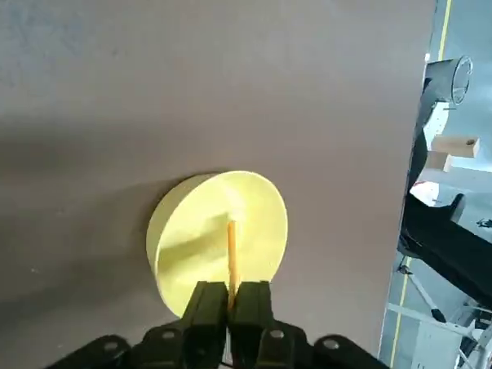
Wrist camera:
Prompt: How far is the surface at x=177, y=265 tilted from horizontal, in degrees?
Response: 21

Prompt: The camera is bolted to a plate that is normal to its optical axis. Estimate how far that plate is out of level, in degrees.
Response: 41

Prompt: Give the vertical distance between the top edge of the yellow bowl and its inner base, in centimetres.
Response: 4

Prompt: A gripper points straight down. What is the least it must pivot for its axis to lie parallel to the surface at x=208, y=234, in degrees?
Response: 88

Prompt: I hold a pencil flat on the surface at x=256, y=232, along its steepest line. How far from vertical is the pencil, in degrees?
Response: 18

